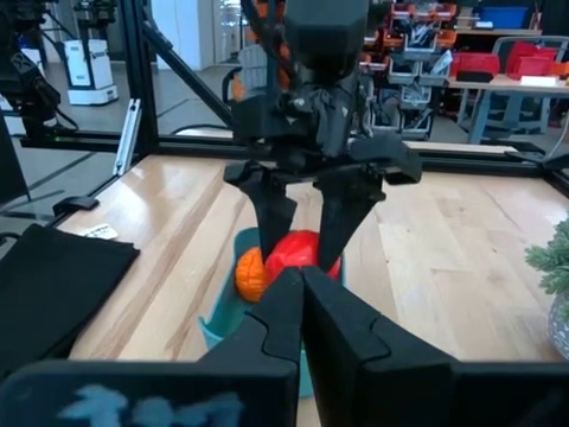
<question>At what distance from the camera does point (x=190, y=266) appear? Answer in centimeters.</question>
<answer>43.8</answer>
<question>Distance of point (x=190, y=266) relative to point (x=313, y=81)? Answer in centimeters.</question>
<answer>24.6</answer>
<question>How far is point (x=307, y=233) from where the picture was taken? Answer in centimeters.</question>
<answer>35.4</answer>
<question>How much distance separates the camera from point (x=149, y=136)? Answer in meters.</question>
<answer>0.752</answer>
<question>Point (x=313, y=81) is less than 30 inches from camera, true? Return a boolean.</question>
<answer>True</answer>
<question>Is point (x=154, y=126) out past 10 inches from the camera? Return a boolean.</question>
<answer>True</answer>
